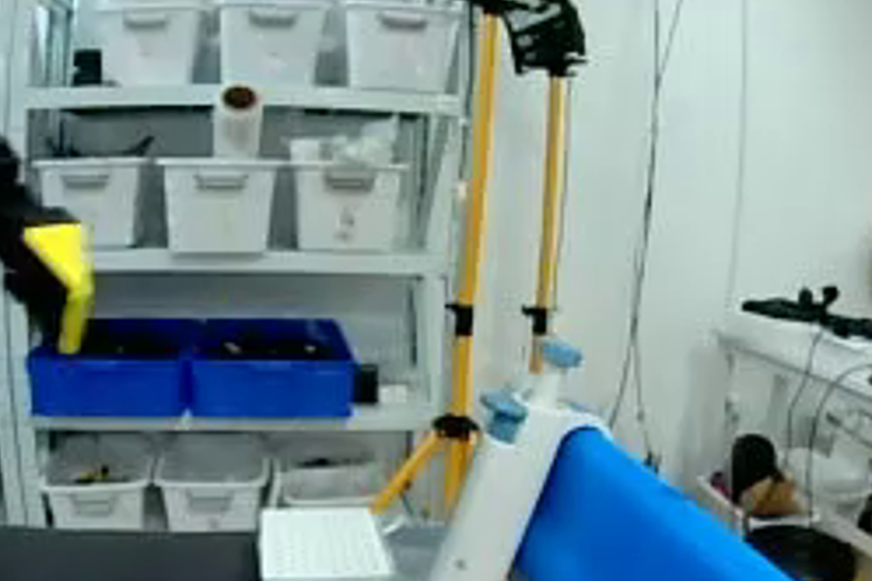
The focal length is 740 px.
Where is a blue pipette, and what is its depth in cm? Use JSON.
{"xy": [467, 558], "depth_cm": 30.4}
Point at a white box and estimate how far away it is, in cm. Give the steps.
Position in the image: (330, 579)
Opposite edges: (260, 575), (393, 575)
Span in pixels = 393 - 260 = 133 px
True span ≈ 10.6 cm
Depth = focal length × true span / span in pixels = 740 × 10.6 / 133 = 59.0 cm
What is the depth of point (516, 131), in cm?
231.1
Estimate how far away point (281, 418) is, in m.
1.873
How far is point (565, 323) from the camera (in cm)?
253.3
